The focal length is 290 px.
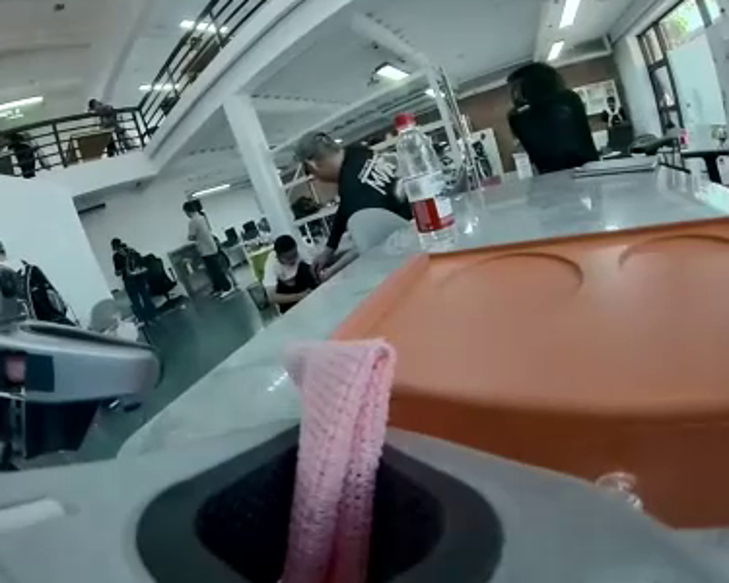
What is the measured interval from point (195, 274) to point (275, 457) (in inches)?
214.69

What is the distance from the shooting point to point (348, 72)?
3.576 metres

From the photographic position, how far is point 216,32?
247.7cm

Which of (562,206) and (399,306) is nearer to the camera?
(399,306)

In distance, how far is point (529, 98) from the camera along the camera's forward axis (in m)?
1.019

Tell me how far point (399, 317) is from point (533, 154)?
4.791 ft

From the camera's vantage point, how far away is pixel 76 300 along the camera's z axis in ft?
6.752

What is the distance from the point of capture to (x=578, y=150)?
0.992 meters

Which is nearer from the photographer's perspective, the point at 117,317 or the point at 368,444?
the point at 368,444

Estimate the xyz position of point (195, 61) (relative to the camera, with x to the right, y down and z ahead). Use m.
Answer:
(-2.189, -3.073, 2.867)

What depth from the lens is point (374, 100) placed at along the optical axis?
7.801 feet

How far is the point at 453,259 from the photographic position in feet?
0.700

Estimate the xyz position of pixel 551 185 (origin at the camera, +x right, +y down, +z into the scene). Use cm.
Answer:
(49.0, -26.7, 67.9)

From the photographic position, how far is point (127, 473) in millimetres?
52

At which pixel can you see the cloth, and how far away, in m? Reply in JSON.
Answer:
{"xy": [335, 488], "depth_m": 0.069}

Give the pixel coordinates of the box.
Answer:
(652, 350)

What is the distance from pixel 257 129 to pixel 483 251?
138.11 inches

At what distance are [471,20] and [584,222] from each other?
13.867ft

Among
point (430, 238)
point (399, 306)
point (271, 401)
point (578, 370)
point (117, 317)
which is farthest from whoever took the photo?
point (117, 317)
